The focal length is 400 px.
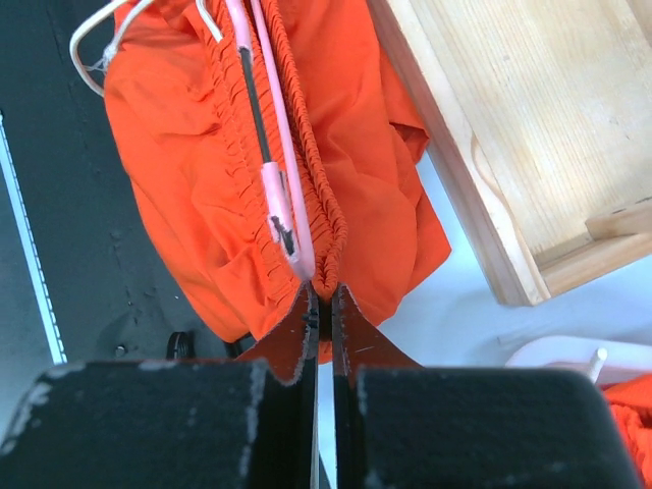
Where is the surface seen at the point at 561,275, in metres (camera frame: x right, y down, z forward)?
(0.160, 0.020, 0.274)

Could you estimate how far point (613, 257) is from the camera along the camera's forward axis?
27.5 centimetres

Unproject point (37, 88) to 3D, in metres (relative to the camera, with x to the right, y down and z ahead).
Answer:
(-0.242, -0.131, 0.324)

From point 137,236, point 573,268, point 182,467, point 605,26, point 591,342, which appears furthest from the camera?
point 605,26

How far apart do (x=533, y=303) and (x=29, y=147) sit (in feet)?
1.326

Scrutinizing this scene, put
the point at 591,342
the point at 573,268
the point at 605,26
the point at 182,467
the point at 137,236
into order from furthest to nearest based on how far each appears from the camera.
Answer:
the point at 605,26
the point at 137,236
the point at 573,268
the point at 591,342
the point at 182,467

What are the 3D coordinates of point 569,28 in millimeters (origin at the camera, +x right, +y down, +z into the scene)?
(208, -191, 343)

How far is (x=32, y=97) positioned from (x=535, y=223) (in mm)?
426

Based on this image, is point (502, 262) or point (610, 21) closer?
point (502, 262)

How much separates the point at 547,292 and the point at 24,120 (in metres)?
0.423

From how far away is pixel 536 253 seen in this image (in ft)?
1.056

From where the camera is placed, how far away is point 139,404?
33 mm

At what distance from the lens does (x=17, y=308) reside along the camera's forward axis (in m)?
0.306

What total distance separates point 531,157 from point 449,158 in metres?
0.087

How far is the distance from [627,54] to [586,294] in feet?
0.695

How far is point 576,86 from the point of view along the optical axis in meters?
0.338

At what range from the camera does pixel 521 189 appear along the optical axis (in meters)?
0.327

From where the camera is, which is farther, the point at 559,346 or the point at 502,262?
the point at 502,262

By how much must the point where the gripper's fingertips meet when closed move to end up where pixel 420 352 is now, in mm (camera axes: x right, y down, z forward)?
(72, 67, 165)

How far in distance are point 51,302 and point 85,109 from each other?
0.158 meters

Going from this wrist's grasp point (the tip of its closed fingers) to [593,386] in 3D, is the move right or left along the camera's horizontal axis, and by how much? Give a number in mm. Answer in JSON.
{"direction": "right", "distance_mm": 25}

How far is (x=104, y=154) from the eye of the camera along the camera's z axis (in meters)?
0.321

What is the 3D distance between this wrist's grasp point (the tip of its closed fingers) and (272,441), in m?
0.104

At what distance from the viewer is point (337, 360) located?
0.083 metres

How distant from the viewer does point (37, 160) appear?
31.8cm

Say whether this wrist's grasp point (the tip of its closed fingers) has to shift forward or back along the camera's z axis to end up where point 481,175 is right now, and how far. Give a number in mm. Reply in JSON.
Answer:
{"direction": "forward", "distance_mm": 127}

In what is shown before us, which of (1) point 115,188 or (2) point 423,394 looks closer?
(2) point 423,394
